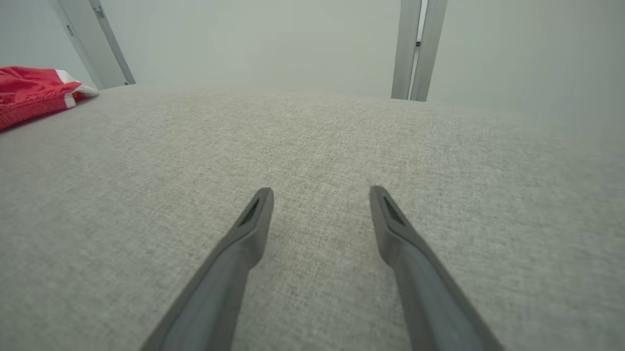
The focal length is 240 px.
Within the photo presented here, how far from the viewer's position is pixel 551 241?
0.093m

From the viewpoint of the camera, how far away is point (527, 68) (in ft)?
1.344

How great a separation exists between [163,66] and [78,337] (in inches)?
37.79

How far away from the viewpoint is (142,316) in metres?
0.085

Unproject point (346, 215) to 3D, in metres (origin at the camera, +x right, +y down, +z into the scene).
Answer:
(0.016, 0.019, 0.112)

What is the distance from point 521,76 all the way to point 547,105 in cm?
7.4

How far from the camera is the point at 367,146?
158 millimetres

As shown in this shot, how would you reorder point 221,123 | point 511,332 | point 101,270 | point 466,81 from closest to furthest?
point 511,332, point 101,270, point 221,123, point 466,81

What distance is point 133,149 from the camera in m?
0.183

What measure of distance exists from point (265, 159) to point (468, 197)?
0.114 m

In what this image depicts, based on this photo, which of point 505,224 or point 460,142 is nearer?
point 505,224

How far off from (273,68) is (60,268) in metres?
0.623

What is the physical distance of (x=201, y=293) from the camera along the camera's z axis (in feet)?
0.203

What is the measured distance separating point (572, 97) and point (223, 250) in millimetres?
607

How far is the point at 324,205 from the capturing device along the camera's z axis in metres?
0.118

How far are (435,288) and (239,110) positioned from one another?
0.703 ft

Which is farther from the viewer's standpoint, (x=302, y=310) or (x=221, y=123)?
(x=221, y=123)

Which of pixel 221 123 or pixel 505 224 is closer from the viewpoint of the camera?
pixel 505 224

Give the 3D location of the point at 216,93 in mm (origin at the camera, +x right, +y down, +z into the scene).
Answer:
(-112, -95, 281)

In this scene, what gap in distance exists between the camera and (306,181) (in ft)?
0.439

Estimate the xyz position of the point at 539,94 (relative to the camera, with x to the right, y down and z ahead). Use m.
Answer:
(0.413, -0.146, 0.423)

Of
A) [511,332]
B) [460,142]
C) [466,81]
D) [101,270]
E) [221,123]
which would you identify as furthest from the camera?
[466,81]

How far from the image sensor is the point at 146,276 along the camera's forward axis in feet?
0.318
